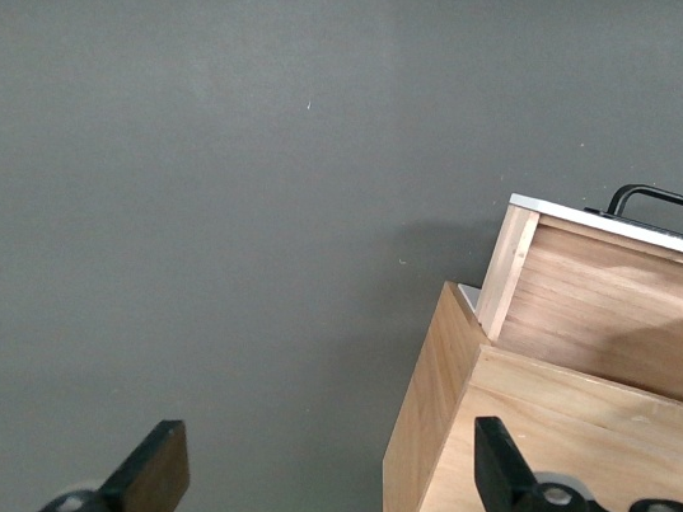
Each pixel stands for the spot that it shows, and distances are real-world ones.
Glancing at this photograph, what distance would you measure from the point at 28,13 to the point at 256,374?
0.471m

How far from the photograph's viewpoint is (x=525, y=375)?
369mm

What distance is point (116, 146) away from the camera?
56.6 centimetres

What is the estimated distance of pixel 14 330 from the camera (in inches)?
24.48

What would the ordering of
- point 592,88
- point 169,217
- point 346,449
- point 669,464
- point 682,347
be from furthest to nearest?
point 346,449 → point 169,217 → point 592,88 → point 682,347 → point 669,464

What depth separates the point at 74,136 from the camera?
0.567 meters

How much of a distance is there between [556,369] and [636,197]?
0.287 m

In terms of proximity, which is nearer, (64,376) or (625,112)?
(625,112)

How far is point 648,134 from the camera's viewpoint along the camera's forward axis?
1.723ft

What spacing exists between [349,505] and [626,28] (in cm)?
65.5

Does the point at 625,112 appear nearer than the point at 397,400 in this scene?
Yes

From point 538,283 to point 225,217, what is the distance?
1.138ft

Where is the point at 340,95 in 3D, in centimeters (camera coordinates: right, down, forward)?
(-0.1, -17.4, 53.8)

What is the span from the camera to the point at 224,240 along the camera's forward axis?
580 millimetres

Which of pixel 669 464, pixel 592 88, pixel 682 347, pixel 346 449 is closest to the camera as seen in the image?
pixel 669 464

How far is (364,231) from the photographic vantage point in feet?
1.862

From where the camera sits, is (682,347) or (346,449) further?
(346,449)

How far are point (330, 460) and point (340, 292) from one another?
0.744 ft

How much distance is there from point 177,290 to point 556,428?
43.7 cm

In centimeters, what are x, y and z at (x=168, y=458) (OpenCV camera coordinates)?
(-4.8, 5.7, 13.8)

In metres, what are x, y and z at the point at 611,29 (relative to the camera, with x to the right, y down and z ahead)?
(0.284, -0.239, 0.507)

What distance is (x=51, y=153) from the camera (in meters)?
0.572

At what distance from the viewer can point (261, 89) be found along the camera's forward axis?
1.780 feet
